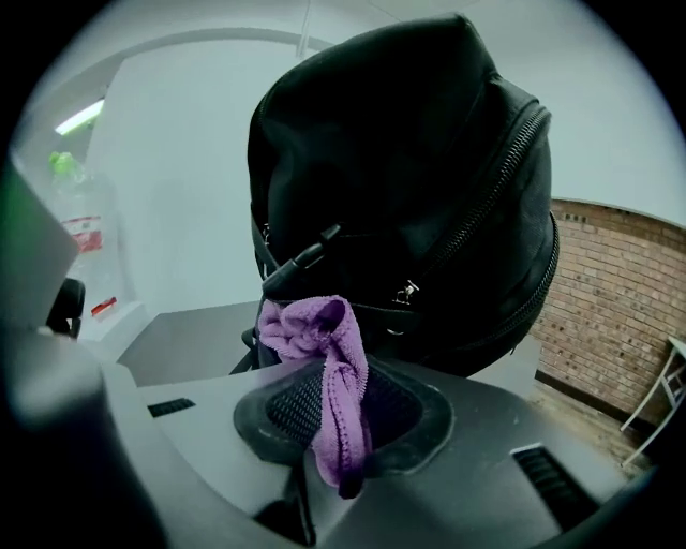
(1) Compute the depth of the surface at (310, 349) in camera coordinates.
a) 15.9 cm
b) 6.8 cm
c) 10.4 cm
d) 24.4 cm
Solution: c) 10.4 cm
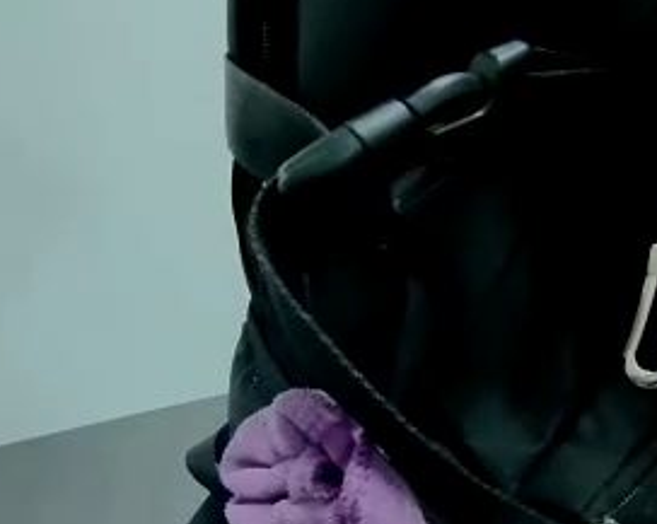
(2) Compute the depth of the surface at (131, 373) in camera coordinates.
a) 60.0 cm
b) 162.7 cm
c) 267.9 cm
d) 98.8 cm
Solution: a) 60.0 cm
